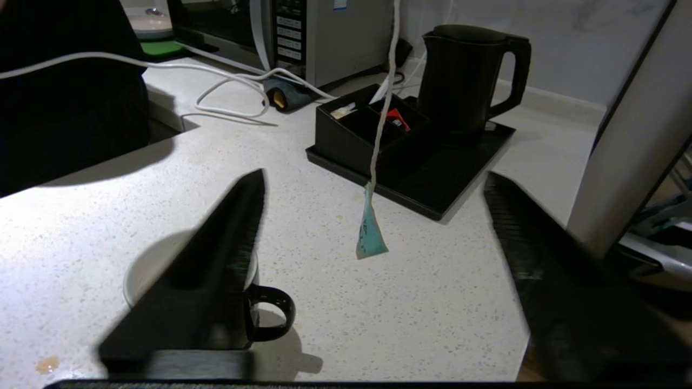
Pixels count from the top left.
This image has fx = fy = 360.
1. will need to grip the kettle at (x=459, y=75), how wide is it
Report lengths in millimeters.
Around 177 mm
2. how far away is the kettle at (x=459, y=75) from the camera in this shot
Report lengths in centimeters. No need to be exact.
Around 57 cm
